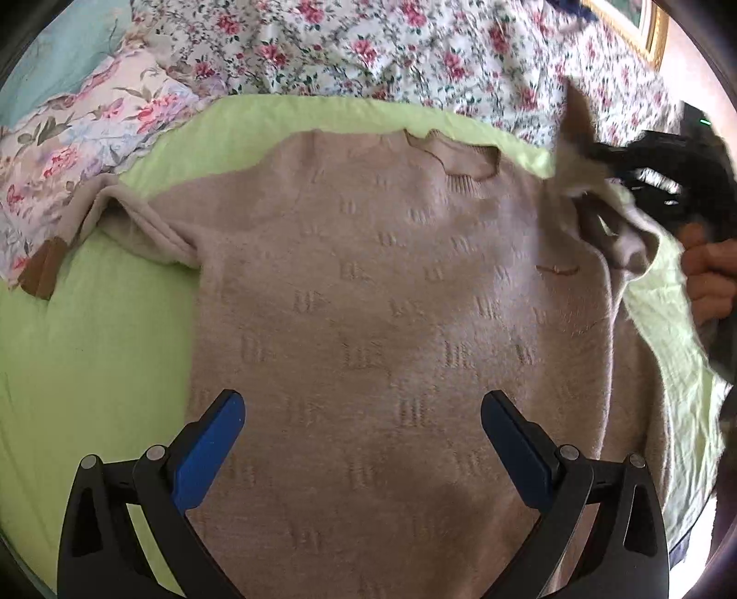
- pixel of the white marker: not found
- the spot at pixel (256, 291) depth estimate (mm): 184
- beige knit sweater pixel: (396, 295)
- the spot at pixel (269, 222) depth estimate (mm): 218
